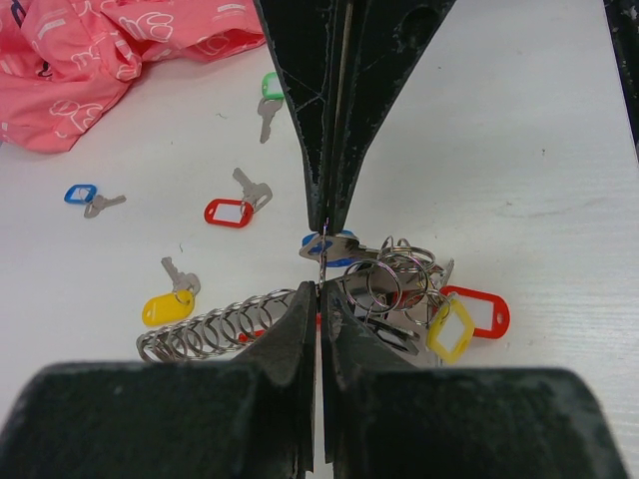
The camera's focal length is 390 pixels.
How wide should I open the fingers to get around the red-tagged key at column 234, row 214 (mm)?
~22 mm
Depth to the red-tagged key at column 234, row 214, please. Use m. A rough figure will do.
~0.30 m
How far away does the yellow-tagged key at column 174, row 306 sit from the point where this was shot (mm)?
~284 mm
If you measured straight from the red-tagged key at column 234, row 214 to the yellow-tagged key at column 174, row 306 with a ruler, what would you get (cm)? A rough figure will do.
~8 cm
